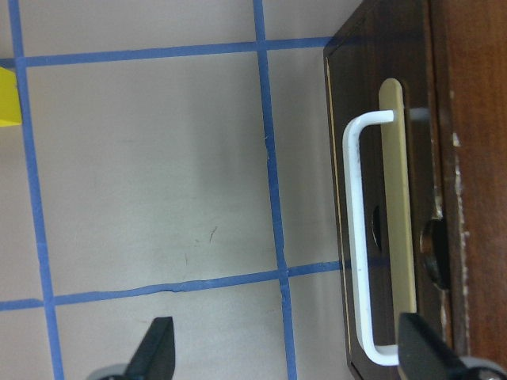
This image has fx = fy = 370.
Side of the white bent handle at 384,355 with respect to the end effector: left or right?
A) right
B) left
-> A)
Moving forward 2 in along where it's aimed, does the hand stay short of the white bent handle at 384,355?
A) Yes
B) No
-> A)
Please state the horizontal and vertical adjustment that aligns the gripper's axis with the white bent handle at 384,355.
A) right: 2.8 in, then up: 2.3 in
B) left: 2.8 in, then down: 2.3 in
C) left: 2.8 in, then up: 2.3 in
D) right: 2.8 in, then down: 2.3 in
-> D)
